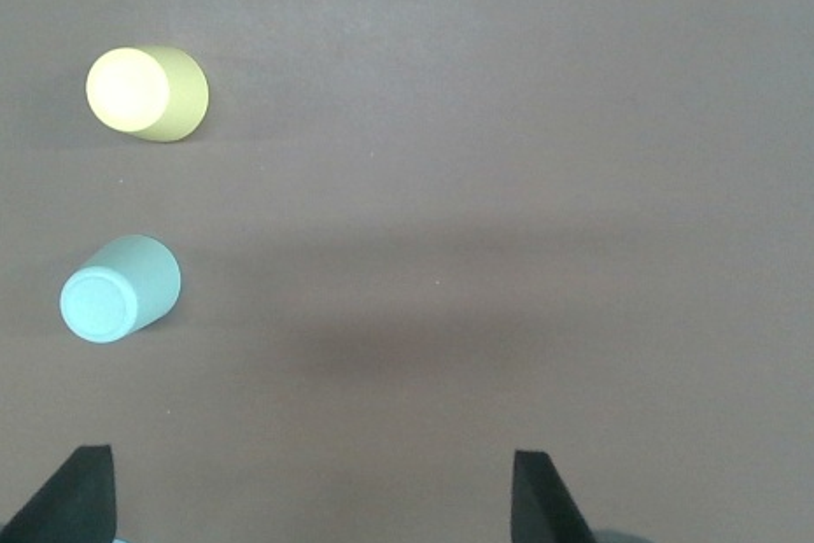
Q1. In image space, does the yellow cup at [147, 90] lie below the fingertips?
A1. No.

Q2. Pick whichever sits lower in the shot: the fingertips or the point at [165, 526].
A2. In the shot, the point at [165, 526] appears lower than the fingertips.

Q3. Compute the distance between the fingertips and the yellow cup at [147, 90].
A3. The gap between the jaw tips and the yellow cup at [147, 90] is about 35.5 cm.

